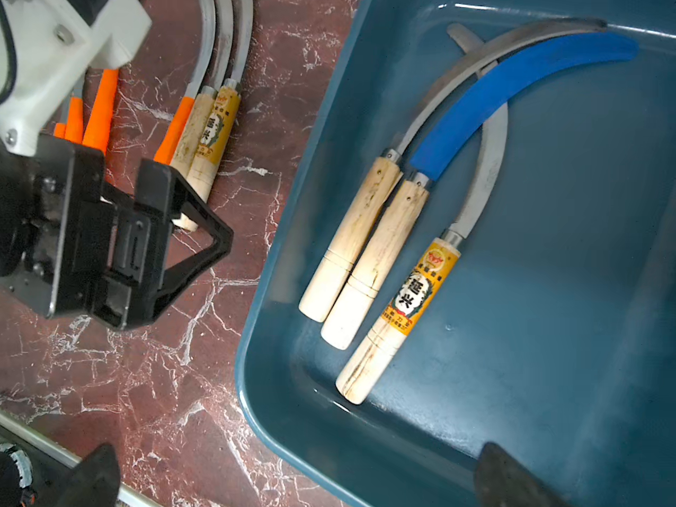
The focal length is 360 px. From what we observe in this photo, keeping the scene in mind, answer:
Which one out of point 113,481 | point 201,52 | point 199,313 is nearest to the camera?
point 113,481

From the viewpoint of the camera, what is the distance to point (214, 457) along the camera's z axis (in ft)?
1.000

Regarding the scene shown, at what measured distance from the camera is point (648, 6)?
265mm

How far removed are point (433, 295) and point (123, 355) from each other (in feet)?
0.976

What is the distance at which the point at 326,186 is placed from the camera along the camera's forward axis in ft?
0.880

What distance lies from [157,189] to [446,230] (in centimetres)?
19.5

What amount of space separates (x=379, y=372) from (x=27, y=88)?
0.817ft

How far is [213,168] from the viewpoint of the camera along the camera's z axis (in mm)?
318

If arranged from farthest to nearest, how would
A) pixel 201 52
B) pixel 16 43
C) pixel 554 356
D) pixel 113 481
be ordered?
pixel 201 52, pixel 554 356, pixel 16 43, pixel 113 481

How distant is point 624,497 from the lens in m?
0.227

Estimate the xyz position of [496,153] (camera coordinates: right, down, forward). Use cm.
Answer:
(10.9, -6.6, 27.0)

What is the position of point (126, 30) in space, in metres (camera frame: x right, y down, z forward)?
(-0.099, -0.097, 0.157)

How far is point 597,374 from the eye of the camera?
257 mm

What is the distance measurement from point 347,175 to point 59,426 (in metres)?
0.380

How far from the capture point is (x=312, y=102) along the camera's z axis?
322 mm

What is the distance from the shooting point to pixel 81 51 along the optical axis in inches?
5.53

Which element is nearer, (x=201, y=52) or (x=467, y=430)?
(x=467, y=430)

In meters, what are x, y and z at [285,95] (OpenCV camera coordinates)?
(-0.050, -0.136, 0.328)

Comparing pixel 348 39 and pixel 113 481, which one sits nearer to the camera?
pixel 113 481

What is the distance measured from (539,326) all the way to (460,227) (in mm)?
82

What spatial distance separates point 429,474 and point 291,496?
115 mm

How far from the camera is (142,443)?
0.319 meters

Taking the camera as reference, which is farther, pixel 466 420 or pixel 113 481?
pixel 466 420
